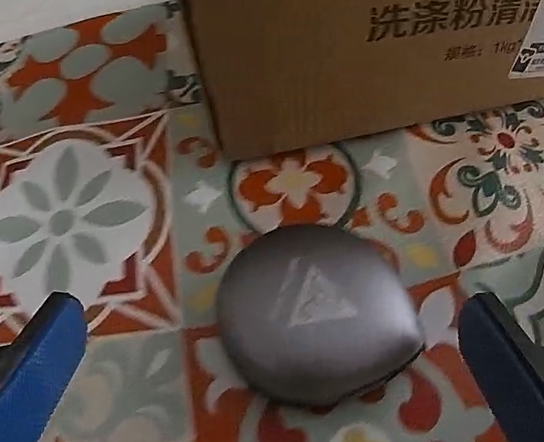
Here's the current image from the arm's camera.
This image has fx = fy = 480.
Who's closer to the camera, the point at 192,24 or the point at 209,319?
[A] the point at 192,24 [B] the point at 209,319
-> A
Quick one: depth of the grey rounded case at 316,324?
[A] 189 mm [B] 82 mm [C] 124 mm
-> C
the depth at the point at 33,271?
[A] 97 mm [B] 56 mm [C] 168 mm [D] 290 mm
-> C
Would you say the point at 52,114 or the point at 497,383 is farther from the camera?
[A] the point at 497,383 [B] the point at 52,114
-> B
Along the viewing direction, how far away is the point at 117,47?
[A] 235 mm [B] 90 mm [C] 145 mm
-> A
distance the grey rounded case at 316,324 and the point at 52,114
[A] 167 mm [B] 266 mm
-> A
